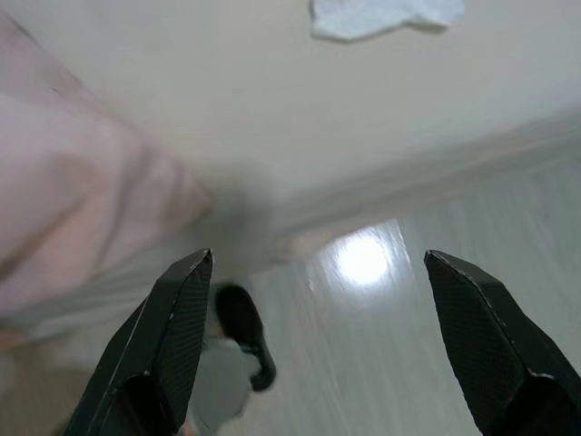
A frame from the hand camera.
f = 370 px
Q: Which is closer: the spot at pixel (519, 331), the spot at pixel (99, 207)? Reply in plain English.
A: Comparing how far the spot at pixel (519, 331) and the spot at pixel (99, 207) are from the camera, the nearer is the spot at pixel (519, 331).
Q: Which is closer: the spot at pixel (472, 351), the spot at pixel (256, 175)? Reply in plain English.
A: Comparing how far the spot at pixel (472, 351) and the spot at pixel (256, 175) are from the camera, the nearer is the spot at pixel (472, 351).
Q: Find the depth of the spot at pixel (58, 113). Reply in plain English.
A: The distance between the lens and the spot at pixel (58, 113) is 213 millimeters.
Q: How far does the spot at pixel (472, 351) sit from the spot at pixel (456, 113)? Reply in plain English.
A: The spot at pixel (472, 351) lies at a distance from the spot at pixel (456, 113) of about 194 millimeters.
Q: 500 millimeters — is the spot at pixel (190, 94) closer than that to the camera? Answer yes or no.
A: Yes
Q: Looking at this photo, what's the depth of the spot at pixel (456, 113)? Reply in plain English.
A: In this image, the depth of the spot at pixel (456, 113) is roughly 239 millimeters.
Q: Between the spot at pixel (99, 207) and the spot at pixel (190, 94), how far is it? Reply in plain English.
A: The 3D distance between the spot at pixel (190, 94) and the spot at pixel (99, 207) comes to 86 millimeters.
